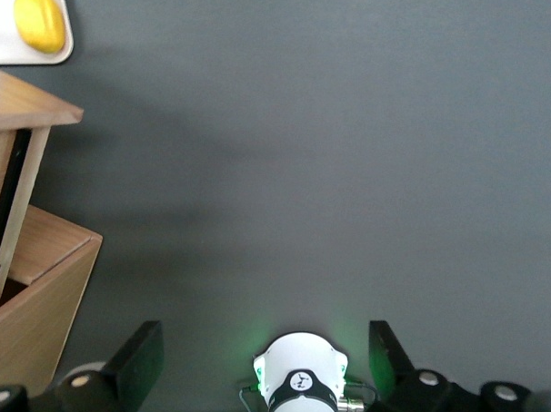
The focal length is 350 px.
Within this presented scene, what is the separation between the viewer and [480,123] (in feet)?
1.806

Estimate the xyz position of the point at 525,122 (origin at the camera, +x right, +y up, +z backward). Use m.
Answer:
(0.403, 0.134, -0.549)

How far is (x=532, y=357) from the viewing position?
0.699 meters

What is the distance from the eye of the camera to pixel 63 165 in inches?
22.83

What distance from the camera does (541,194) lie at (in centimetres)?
58.8

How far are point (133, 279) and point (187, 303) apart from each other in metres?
0.110

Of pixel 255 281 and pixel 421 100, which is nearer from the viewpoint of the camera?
pixel 421 100

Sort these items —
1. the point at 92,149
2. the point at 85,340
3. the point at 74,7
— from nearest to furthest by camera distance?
the point at 74,7 < the point at 92,149 < the point at 85,340

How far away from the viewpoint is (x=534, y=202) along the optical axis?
0.593 m

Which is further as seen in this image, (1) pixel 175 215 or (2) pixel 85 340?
(2) pixel 85 340

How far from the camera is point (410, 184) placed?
58.6cm

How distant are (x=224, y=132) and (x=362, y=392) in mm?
597

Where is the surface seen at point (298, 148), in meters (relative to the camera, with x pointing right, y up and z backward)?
(0.038, 0.093, -0.568)

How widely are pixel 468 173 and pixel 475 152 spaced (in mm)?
36

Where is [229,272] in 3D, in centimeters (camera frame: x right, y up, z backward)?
(-8.4, -12.3, -64.5)

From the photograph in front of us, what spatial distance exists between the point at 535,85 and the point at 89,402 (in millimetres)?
674

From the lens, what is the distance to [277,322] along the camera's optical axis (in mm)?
678

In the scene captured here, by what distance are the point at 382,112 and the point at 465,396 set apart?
50.8 cm

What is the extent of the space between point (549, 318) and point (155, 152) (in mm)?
804

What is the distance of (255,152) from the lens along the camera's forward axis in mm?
571

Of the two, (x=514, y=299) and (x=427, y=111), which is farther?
(x=514, y=299)

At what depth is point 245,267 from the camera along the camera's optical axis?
0.641 m

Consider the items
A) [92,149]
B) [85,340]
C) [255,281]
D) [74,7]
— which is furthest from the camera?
[85,340]
